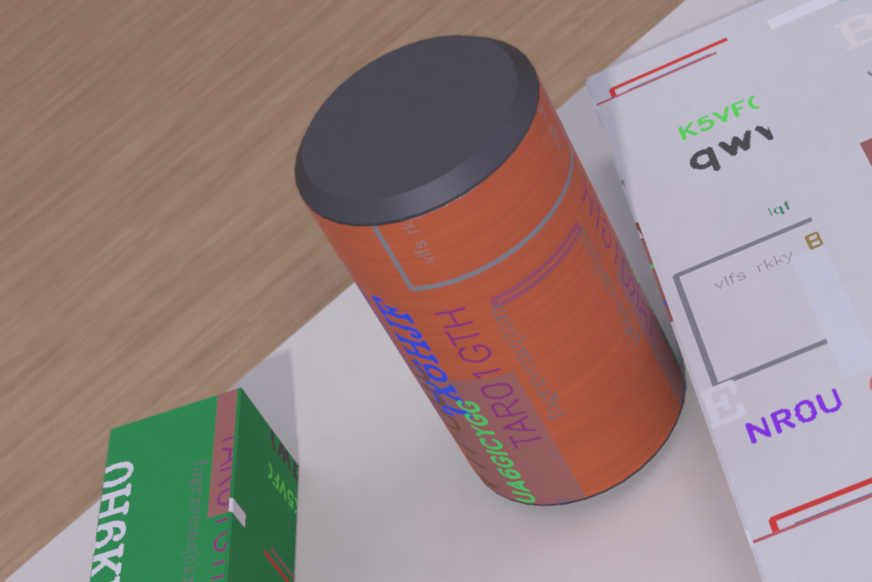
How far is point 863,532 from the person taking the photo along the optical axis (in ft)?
1.45

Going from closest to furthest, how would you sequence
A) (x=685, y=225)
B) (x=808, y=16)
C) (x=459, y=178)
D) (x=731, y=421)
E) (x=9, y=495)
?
(x=459, y=178)
(x=731, y=421)
(x=685, y=225)
(x=808, y=16)
(x=9, y=495)

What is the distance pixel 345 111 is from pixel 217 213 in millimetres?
1696

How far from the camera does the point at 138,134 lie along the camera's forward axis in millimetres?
2343

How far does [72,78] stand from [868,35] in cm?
204.3

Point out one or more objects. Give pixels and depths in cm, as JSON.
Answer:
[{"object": "can", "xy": [492, 266], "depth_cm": 46.4}]

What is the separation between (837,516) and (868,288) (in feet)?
0.23

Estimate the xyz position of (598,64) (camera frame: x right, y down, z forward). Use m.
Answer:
(0.175, -0.245, 2.065)

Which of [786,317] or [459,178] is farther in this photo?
[786,317]

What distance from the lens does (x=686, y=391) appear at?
0.54 meters

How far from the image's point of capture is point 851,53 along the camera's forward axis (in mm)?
557

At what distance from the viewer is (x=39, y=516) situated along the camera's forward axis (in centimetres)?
193.1

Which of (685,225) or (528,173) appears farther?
(685,225)

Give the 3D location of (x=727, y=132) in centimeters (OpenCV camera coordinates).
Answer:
(8.5, -4.6, 55.5)

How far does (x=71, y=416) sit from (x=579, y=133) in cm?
146.2

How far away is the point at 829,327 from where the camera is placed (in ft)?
1.60

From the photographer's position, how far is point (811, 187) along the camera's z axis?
52.5 centimetres

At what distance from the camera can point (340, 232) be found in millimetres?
464
